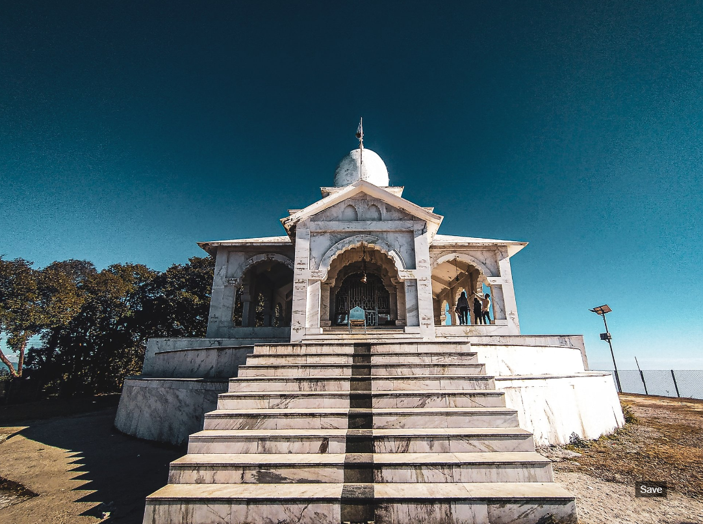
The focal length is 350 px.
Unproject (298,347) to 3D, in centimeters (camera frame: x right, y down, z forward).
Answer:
(-135, 219, 888)

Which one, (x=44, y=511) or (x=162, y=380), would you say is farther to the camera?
(x=162, y=380)

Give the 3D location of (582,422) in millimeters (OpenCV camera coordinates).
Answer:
(6404, 4442, 9468)

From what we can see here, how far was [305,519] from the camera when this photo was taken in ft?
16.0

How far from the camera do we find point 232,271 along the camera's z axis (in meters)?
16.9

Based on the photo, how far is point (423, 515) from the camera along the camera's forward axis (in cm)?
489

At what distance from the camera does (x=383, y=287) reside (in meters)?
17.8

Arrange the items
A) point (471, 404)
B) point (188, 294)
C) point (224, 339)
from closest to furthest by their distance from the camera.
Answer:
point (471, 404), point (224, 339), point (188, 294)

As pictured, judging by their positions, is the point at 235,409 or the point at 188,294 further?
the point at 188,294

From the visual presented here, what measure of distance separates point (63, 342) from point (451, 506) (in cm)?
2995

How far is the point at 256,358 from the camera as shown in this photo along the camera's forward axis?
27.9 feet

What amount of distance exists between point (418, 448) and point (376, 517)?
4.37 feet

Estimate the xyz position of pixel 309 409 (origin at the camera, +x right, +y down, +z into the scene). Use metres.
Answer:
(-0.83, 2.93, 6.88)

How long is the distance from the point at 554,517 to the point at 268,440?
4.54 metres

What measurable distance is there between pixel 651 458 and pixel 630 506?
3543 mm

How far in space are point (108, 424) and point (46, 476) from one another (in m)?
6.93

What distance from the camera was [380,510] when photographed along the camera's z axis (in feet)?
16.1

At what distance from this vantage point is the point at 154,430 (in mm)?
10482

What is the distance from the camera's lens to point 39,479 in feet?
23.8

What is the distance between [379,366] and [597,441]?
677 centimetres

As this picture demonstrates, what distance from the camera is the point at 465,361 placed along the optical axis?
8081mm

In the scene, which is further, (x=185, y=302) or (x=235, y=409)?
(x=185, y=302)

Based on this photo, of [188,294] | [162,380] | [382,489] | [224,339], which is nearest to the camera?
[382,489]
